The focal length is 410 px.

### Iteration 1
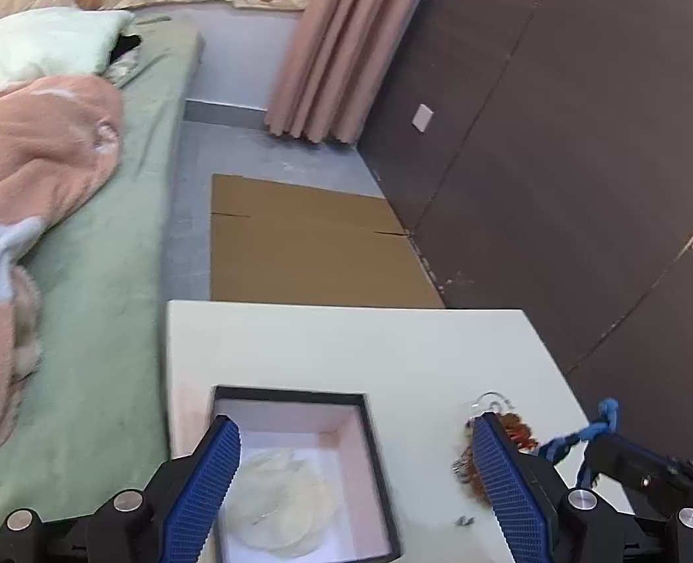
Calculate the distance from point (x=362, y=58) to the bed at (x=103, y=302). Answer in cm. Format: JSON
{"answer_cm": 156.2}
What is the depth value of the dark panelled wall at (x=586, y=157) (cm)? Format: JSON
{"answer_cm": 79.8}

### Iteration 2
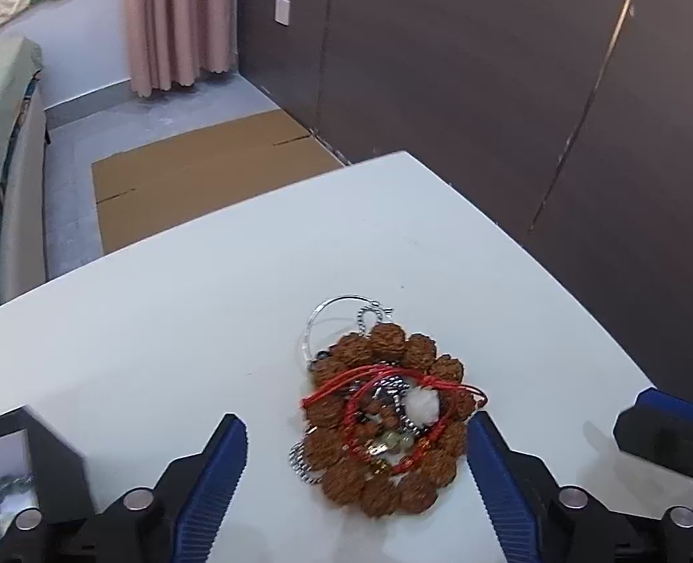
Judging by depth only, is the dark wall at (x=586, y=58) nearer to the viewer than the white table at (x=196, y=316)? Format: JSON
{"answer": false}
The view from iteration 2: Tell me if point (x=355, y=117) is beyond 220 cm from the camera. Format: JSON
{"answer": false}
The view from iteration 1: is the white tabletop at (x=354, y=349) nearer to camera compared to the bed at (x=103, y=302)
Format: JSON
{"answer": false}
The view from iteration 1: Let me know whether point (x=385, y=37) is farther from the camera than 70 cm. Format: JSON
{"answer": true}
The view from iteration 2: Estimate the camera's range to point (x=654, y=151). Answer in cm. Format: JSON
{"answer_cm": 42.6}
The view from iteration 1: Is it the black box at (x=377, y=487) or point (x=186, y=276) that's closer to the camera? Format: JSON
{"answer": "black box at (x=377, y=487)"}
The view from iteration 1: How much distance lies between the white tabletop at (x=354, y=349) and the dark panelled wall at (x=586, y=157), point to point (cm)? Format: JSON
{"answer_cm": 77.5}
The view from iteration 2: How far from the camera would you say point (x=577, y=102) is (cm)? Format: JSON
{"answer_cm": 50.5}
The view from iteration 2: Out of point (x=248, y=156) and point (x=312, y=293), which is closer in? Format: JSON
{"answer": "point (x=312, y=293)"}
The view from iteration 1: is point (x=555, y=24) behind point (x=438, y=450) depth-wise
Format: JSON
{"answer": true}
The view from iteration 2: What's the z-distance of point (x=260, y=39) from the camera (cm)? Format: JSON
{"answer_cm": 129.7}
